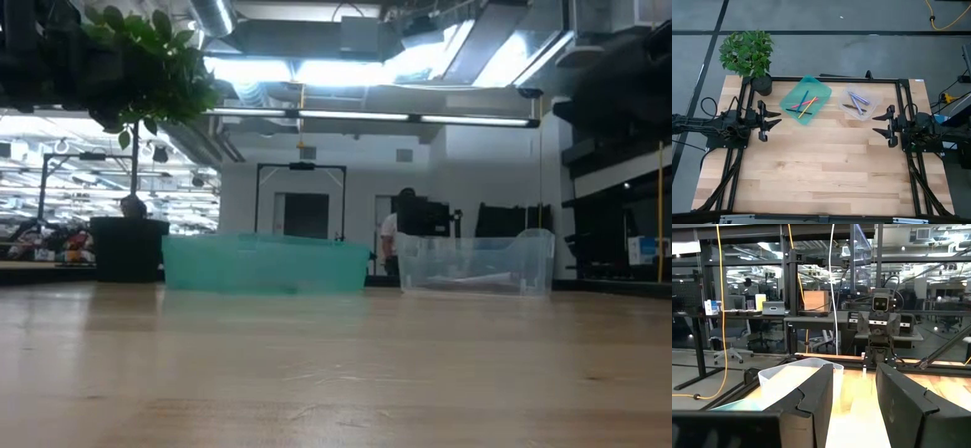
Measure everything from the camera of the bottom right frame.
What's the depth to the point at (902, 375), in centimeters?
8.5 centimeters
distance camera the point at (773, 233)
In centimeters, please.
307.3 centimeters
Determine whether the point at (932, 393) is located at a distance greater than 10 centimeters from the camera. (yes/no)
No
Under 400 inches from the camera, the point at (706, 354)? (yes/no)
Yes
